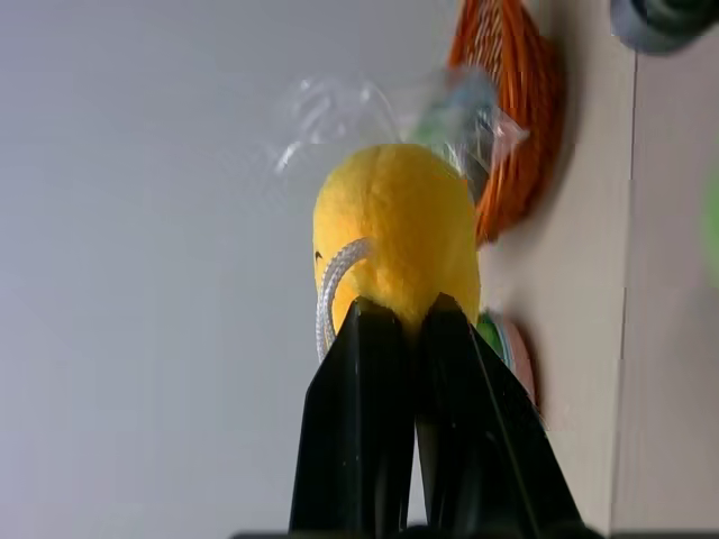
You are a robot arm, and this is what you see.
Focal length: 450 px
Estimate depth: the spot at pixel [309, 417].
A: 6.4 centimetres
B: 9.6 centimetres
C: 14.3 centimetres
D: 21.3 centimetres
=> A
Estimate depth: the spot at pixel [447, 219].
A: 2.8 centimetres
B: 16.6 centimetres
C: 9.2 centimetres
D: 5.1 centimetres
=> C
Estimate depth: the spot at pixel [628, 120].
A: 113.5 centimetres
B: 40.7 centimetres
C: 67.9 centimetres
D: 24.3 centimetres
=> D
Estimate depth: the spot at pixel [345, 347].
A: 29.2 centimetres
B: 14.5 centimetres
C: 7.2 centimetres
D: 3.6 centimetres
=> C
